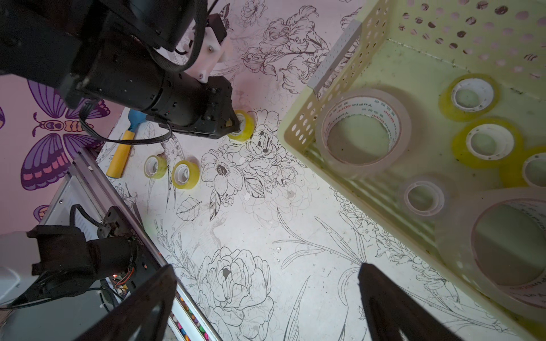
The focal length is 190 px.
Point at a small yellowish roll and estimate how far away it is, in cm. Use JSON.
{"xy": [184, 176], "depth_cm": 35.3}
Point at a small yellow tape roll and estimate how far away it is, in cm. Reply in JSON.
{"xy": [471, 96], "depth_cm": 21.9}
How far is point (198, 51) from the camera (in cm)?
16.0
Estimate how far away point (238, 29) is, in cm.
36.9
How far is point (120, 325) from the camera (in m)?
0.06
